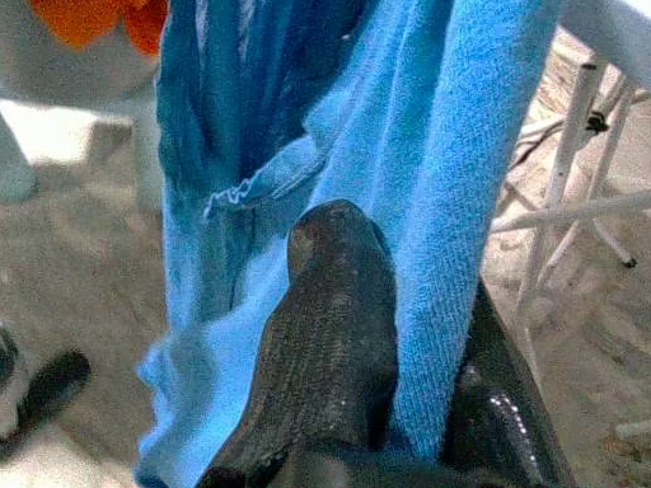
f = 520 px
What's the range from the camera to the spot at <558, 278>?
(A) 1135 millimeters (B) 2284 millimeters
A
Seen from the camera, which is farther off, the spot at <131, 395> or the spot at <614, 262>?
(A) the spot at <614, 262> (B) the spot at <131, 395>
A
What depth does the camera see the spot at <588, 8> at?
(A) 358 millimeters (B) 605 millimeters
A
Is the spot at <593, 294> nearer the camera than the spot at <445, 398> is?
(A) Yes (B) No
B
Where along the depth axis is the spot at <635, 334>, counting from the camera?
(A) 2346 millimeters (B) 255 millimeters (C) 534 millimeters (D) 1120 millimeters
D
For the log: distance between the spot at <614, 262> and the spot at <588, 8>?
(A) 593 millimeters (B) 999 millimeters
B
